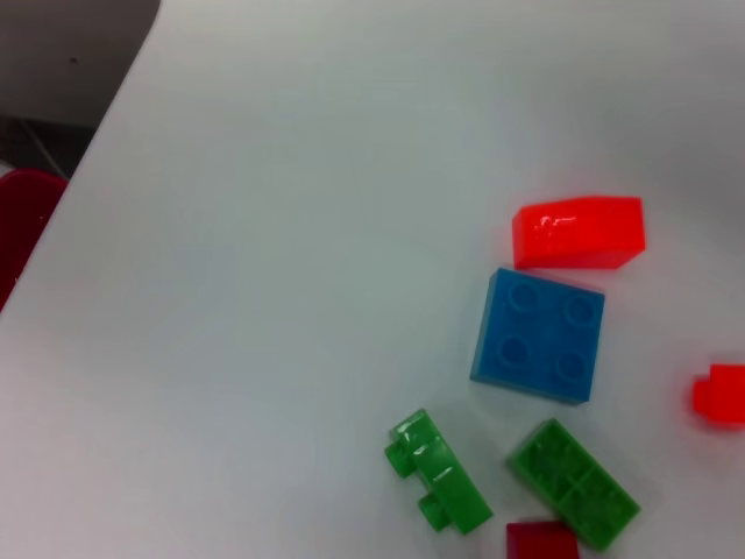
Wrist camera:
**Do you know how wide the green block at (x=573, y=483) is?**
1.7 centimeters.

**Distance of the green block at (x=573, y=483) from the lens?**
18.2 centimeters.

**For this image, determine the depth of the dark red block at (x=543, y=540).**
17.8 centimeters.

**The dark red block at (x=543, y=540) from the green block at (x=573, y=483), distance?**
1.6 centimeters.

